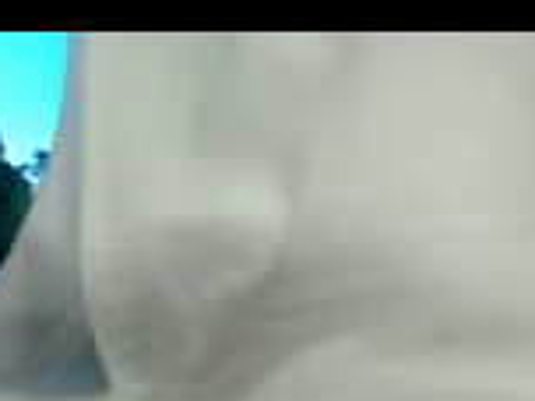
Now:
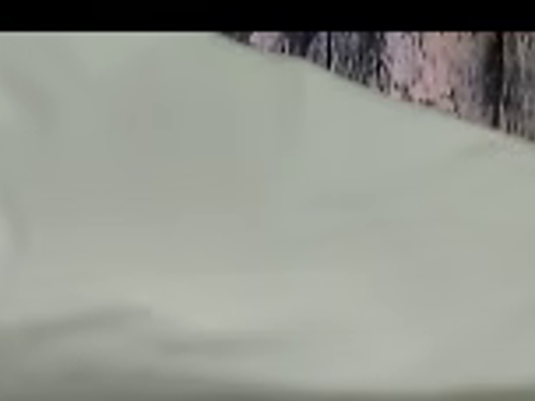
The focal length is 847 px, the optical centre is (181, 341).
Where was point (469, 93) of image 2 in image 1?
out of view
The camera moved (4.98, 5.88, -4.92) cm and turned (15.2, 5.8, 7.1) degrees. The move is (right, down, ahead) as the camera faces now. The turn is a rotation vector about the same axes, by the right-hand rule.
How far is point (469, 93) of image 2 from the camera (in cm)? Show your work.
Match in image 1: out of view, so can't triangulate
Estimated depth ≈ 34.0 cm
